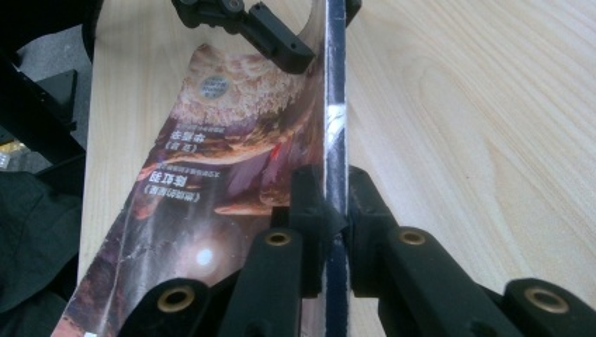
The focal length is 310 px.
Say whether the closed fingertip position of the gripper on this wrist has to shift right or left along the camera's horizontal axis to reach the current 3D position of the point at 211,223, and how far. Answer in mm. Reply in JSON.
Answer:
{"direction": "left", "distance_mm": 60}

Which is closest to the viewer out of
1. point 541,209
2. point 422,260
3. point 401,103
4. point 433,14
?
point 422,260

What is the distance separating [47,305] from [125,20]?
0.886 ft

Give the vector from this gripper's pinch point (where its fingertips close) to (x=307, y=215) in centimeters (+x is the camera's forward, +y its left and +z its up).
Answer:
(-3.9, 0.7, -0.5)

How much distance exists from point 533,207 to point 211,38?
0.268m

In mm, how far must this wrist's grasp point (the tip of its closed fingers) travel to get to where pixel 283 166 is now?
79

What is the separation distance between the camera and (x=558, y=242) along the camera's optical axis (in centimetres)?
15.3

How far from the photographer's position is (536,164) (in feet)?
0.569

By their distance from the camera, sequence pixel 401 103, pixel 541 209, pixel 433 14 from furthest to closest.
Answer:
pixel 433 14 → pixel 401 103 → pixel 541 209

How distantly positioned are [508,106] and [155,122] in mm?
246

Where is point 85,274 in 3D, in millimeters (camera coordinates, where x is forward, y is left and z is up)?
(180, 126, -63)

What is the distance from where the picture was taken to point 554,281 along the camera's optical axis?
0.145 metres

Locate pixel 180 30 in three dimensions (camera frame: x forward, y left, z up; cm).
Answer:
(28.5, 11.0, 12.9)

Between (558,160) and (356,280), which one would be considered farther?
(558,160)

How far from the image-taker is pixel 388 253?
0.223 ft

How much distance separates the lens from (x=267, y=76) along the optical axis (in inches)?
9.22

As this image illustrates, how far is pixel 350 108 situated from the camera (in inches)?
8.32

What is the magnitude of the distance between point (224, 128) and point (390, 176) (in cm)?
11.8

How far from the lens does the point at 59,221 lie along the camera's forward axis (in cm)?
26.5

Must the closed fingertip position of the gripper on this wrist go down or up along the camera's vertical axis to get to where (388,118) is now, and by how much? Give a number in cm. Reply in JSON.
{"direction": "up", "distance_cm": 4.0}

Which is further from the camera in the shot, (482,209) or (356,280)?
(482,209)

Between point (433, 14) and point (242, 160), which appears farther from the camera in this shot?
point (433, 14)

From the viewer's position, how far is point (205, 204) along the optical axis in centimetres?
18.8

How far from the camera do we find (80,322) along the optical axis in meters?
0.164

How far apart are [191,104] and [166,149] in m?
0.042

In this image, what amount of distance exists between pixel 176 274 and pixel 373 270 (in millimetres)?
131

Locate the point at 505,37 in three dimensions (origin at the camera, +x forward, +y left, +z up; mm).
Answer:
(222, -152, 96)
